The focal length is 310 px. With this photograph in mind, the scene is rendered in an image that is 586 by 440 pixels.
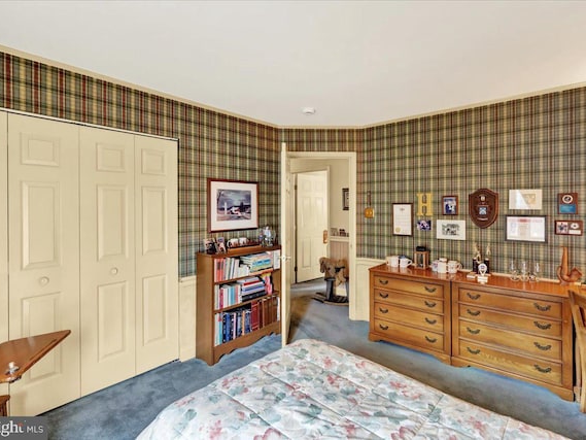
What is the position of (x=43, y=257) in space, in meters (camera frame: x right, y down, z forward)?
(-1.74, 0.26, 2.25)

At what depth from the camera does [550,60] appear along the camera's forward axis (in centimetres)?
213

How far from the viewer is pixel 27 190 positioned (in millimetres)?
2179

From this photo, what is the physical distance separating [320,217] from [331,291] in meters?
1.84

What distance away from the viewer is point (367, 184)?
3.94 meters

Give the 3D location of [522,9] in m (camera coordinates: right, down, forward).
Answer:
(1.22, -1.11, 1.60)

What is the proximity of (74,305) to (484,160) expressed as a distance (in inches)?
150

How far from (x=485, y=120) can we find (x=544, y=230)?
118 cm

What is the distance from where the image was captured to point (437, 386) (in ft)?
8.08

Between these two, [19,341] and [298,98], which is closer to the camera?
[19,341]

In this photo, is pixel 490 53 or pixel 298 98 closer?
pixel 490 53

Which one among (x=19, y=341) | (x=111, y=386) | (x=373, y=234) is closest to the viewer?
(x=19, y=341)

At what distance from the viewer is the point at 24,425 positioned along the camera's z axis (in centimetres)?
184

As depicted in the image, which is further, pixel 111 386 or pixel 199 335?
pixel 199 335

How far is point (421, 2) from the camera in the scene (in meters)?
1.56

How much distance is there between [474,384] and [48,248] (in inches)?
134

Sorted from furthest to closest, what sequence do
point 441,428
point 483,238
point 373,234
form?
point 373,234, point 483,238, point 441,428

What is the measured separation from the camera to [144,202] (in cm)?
276

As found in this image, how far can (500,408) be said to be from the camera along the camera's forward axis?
7.15 ft

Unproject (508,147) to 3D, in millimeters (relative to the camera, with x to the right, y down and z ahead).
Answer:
(2059, -688, 2883)

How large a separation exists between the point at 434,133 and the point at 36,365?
4.03 m

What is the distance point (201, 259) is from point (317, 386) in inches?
74.8

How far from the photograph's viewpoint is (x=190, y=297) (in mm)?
3089
